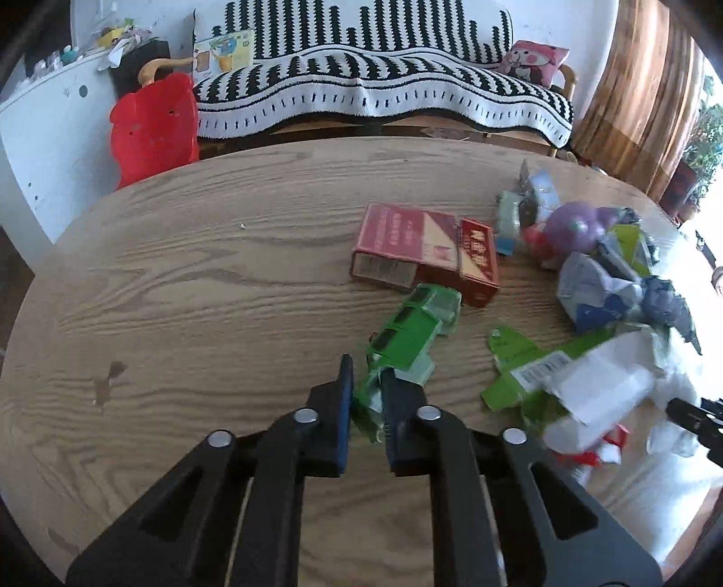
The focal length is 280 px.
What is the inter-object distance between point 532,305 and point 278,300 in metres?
0.17

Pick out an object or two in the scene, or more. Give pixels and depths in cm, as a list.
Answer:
- red chair [154,127]: 53.6 cm
- striped sofa [384,77]: 64.5 cm
- round wooden table [204,280]: 17.4 cm
- flattened green carton [407,334]: 11.8 cm

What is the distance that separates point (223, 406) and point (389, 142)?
1.038 ft

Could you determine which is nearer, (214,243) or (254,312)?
(254,312)

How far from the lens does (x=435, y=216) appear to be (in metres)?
0.18

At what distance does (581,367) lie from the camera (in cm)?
11.2

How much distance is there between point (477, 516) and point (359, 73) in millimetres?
917

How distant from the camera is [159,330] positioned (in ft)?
0.49

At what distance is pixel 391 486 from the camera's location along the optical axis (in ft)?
0.35

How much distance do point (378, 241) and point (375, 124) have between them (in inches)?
30.66

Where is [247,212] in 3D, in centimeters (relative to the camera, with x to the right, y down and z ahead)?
(-9.8, -6.9, 21.7)

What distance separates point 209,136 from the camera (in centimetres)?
67.3

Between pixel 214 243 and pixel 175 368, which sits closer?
pixel 175 368

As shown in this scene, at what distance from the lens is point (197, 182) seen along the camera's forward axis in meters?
0.25

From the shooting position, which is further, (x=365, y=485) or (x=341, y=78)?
(x=341, y=78)

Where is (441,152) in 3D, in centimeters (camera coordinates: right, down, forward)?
(9.4, -16.6, 29.0)

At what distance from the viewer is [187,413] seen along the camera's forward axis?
12.1 centimetres

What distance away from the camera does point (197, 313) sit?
159mm
